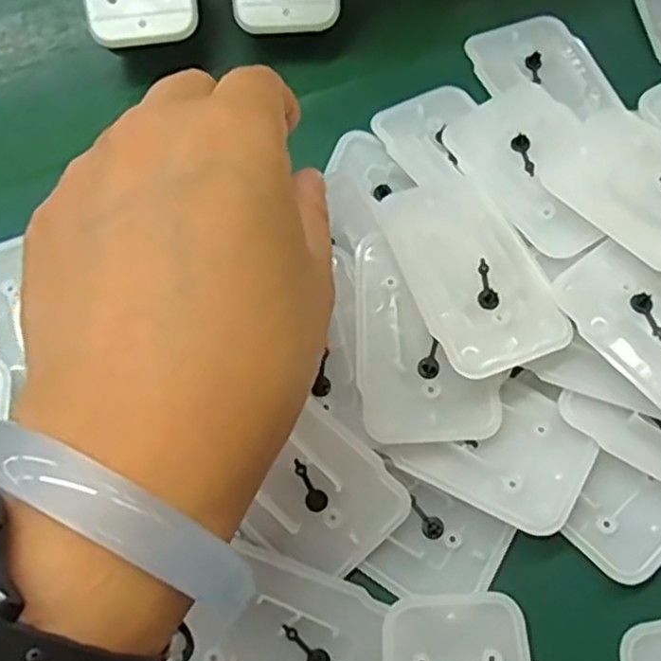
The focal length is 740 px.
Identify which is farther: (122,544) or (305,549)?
(305,549)

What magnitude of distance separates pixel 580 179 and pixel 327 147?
95 mm

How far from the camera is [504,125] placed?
264 millimetres

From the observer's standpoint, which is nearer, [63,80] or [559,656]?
[559,656]

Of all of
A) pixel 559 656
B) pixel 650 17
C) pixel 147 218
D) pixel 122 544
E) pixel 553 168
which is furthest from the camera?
pixel 650 17

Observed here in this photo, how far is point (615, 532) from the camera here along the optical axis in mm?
227

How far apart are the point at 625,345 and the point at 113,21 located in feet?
0.729

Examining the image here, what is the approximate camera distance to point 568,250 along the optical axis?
0.239 metres

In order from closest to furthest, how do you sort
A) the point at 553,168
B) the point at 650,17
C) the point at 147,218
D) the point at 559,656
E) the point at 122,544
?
the point at 122,544, the point at 147,218, the point at 559,656, the point at 553,168, the point at 650,17

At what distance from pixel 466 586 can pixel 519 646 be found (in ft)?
0.072

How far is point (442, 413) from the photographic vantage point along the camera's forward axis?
0.757 ft

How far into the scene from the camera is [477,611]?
0.739 feet

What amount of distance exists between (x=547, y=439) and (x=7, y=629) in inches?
6.38

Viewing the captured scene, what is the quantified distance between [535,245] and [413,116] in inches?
2.87

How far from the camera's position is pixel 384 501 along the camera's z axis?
0.740 ft

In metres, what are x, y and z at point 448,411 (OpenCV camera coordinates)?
(0.037, 0.025, 0.231)

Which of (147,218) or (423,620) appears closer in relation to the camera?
(147,218)

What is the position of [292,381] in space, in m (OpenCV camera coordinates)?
(-0.008, 0.011, 0.165)

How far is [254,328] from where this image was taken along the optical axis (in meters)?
0.159

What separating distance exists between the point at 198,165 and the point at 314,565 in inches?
5.05

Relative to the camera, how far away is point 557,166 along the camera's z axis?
0.811 feet

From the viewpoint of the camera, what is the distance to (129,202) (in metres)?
0.160

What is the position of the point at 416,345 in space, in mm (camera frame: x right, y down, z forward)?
(27, 5, 234)
